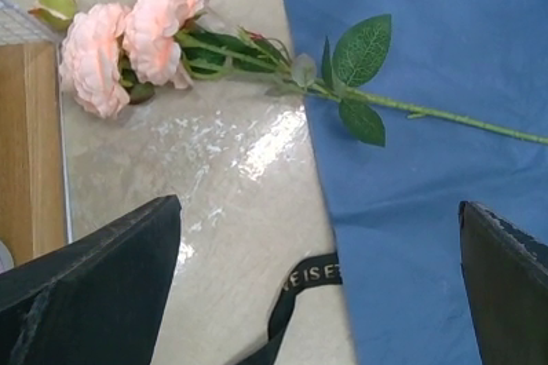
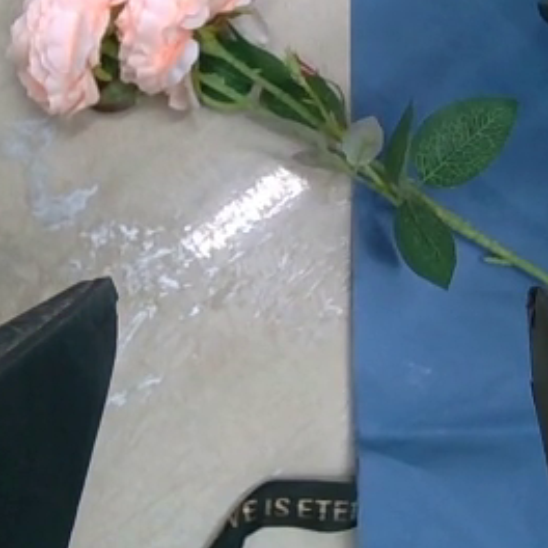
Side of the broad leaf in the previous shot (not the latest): right.
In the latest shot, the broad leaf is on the right.
